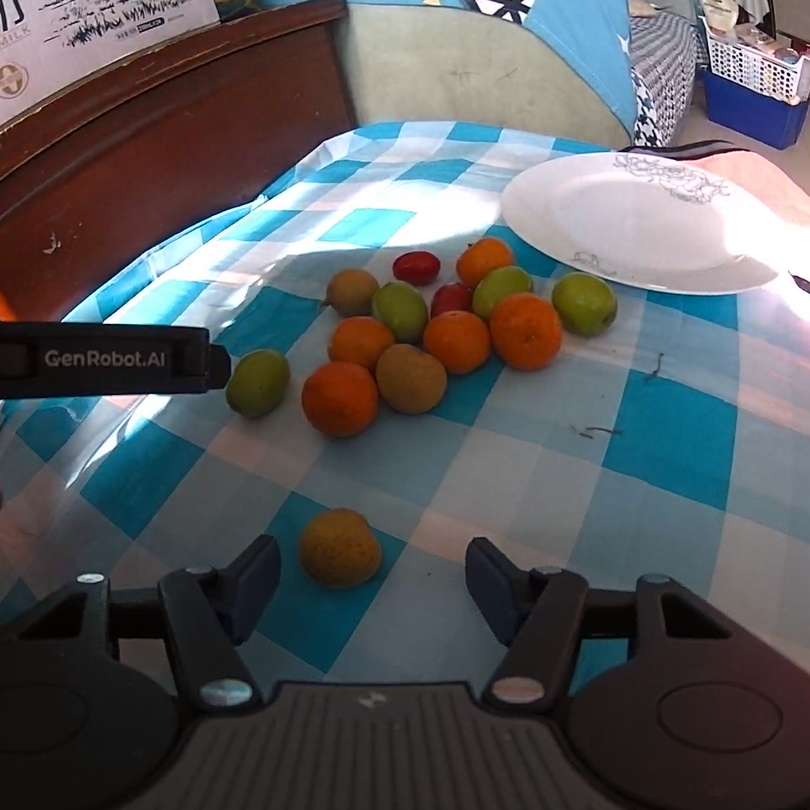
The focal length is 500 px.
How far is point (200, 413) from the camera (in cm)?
25.0
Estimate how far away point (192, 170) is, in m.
0.367
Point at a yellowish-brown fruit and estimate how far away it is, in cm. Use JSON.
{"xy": [340, 547], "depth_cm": 16.0}
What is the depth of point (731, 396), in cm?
18.4
